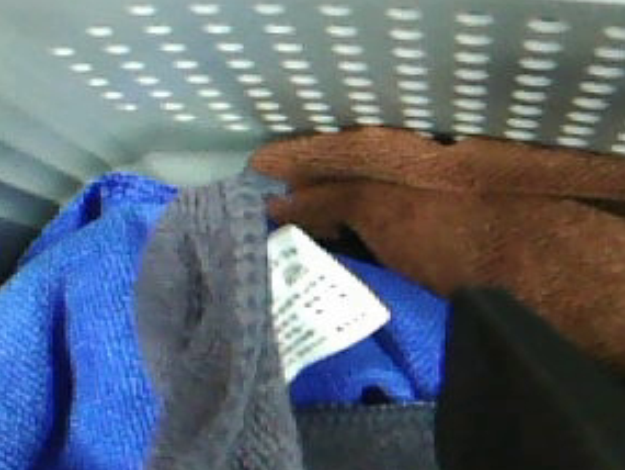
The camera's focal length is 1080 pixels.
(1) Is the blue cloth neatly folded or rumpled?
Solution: Rumpled
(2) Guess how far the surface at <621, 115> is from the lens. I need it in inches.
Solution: 7.4
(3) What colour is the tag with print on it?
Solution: White
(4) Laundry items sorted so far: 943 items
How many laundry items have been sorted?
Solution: 943 items
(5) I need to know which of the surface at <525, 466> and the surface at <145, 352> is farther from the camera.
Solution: surface at <145, 352>
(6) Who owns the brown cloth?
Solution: Can't tell from the photo
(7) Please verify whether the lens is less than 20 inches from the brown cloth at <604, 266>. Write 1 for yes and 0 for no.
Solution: 1
